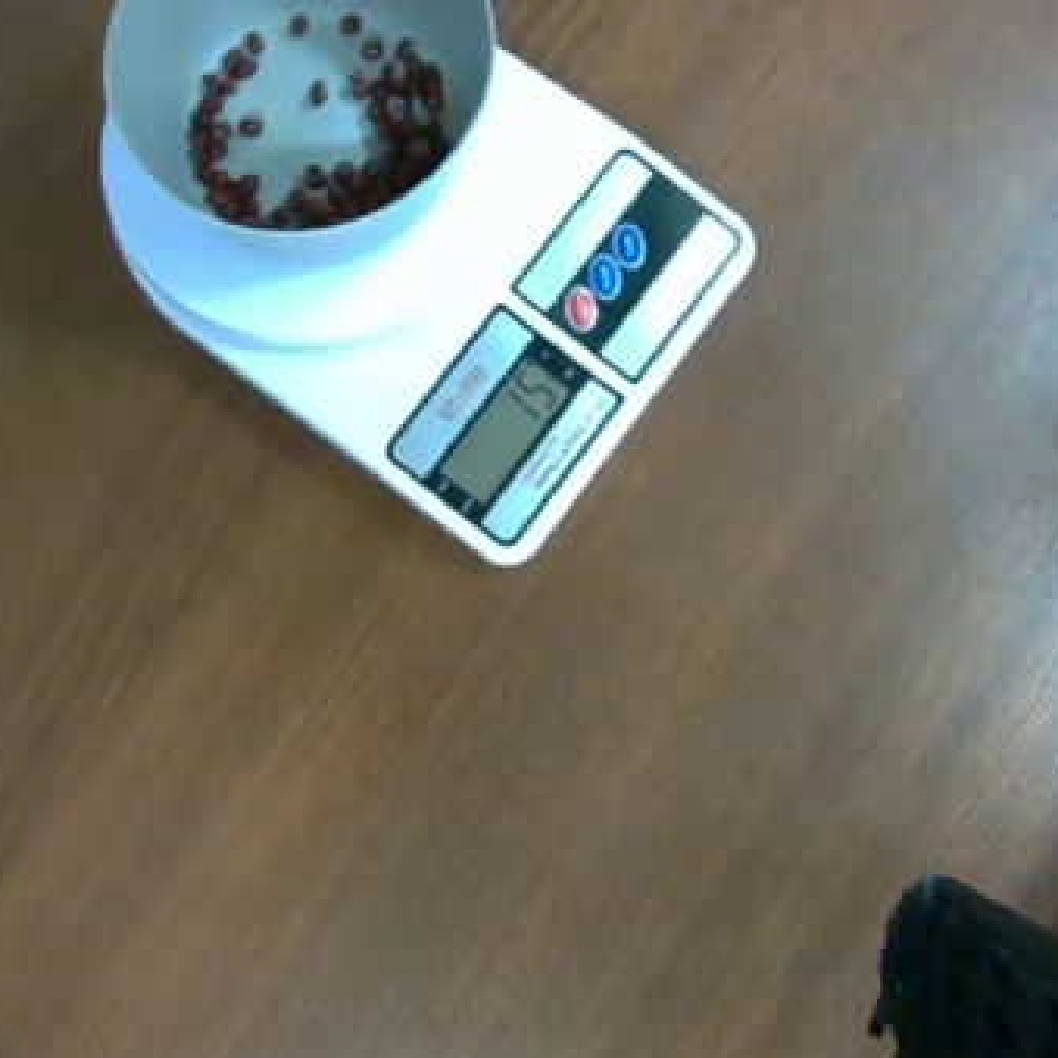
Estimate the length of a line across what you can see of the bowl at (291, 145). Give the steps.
True span ≈ 11.3 cm
Opposite edges: (120, 129), (472, 129)
Span in pixels = 472 − 120 = 352 px
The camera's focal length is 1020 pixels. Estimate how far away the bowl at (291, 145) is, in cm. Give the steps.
Distance from the camera = focal length × true span ÷ span in pixels = 1020 × 11.3 ÷ 352 = 32.7 cm
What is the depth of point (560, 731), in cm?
35.5
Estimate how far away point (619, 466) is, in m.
0.37
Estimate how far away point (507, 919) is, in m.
0.35
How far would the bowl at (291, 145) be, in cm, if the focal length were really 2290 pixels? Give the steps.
Distance from the camera = focal length × true span ÷ span in pixels = 2290 × 11.3 ÷ 352 = 73.5 cm
